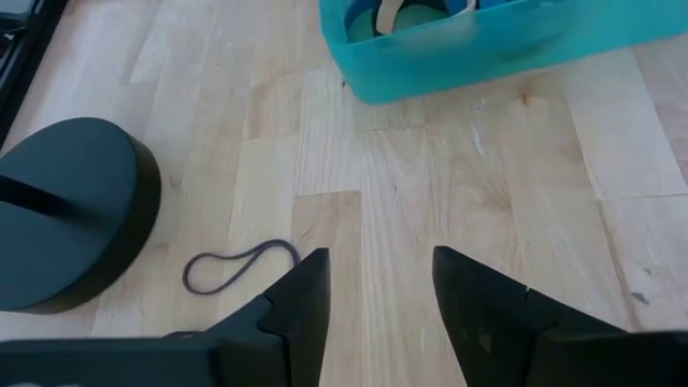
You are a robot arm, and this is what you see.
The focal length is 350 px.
[request] Shift the hand to face the translucent teal plastic bin at pixel [521, 36]: how much over and up or down? No need to be exact.
[reply] Needs 10 cm to the right and 8 cm up to point at the translucent teal plastic bin at pixel [521, 36].
[request] If the hand keeps moving straight where it points, how far until the fingertips are level with the translucent teal plastic bin at pixel [521, 36]? No need to be exact.
[reply] 14 cm.
